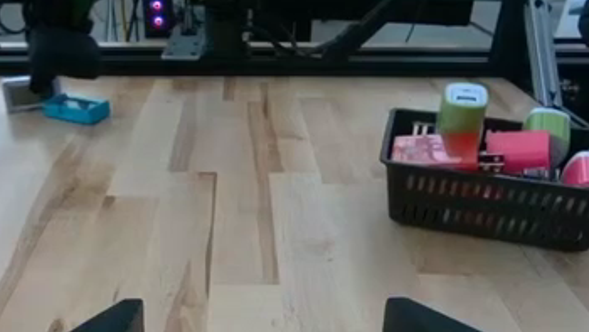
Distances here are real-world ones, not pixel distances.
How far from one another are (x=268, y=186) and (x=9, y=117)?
1.058 feet

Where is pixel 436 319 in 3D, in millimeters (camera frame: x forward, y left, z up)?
(95, -24, -26)

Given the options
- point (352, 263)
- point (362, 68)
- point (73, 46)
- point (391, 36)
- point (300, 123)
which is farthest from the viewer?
point (391, 36)

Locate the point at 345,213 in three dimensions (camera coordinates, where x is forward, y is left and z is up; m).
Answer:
(0.422, -0.037, -0.036)

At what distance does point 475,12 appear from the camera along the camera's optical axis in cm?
104.0

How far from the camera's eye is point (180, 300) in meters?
0.32

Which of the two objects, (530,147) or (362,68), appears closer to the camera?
(530,147)

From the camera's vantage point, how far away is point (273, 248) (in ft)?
1.22

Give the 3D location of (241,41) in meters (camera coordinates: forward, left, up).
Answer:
(0.725, 0.071, 0.160)

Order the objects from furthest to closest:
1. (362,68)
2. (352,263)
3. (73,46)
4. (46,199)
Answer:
(362,68) → (73,46) → (46,199) → (352,263)

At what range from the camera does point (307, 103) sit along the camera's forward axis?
2.114ft

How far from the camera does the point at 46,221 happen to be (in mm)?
385

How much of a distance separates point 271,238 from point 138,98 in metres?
0.33

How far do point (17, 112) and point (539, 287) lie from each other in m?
0.53

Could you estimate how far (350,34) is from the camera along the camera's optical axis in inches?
29.20

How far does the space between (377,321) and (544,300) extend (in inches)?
4.16

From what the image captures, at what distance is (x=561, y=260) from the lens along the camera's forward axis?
38.3cm

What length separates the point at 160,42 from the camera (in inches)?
30.65

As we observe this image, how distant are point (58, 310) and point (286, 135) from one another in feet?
1.02

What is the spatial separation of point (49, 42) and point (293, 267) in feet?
1.04

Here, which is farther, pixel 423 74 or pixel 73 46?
pixel 423 74

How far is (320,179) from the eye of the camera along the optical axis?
1.555ft

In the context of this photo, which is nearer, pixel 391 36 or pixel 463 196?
pixel 463 196
